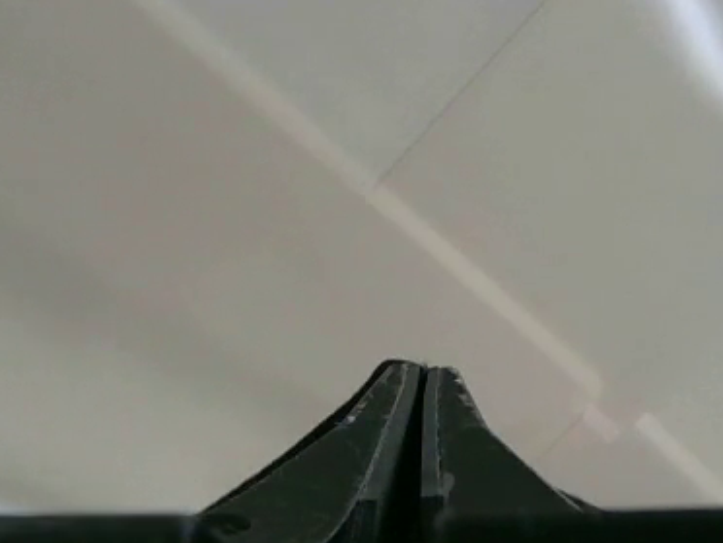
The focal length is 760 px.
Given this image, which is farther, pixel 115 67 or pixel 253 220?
pixel 253 220

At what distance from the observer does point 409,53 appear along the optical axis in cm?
82.0

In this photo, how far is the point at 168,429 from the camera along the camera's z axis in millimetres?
921

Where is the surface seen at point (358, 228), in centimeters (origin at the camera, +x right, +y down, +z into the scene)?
(-0.2, -4.9, 88.7)

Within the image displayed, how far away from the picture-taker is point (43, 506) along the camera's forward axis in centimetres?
91.4

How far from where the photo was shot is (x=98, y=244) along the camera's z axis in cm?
79.8

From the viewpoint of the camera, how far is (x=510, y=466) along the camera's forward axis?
9.1cm

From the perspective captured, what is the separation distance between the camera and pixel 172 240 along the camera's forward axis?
0.82 metres

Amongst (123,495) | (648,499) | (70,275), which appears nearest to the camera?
(70,275)

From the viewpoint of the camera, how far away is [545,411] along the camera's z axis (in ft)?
3.68

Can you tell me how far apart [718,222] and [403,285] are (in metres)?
0.50

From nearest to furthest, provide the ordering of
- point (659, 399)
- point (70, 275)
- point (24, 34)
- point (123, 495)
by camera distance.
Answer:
point (24, 34) → point (70, 275) → point (123, 495) → point (659, 399)

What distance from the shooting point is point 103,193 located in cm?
77.7

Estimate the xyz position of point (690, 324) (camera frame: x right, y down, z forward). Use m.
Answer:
(0.522, 0.083, 1.149)

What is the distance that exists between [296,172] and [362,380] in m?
0.30

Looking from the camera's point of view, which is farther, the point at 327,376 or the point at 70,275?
the point at 327,376

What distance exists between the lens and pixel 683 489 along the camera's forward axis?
52.77 inches

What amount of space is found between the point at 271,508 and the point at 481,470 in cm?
2.5

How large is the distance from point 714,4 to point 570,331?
0.47 m

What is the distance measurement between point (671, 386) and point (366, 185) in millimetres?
669

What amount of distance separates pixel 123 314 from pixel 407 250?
327 millimetres

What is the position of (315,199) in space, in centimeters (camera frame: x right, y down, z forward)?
(-4.9, -7.9, 85.4)

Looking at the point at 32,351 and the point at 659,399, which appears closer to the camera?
the point at 32,351
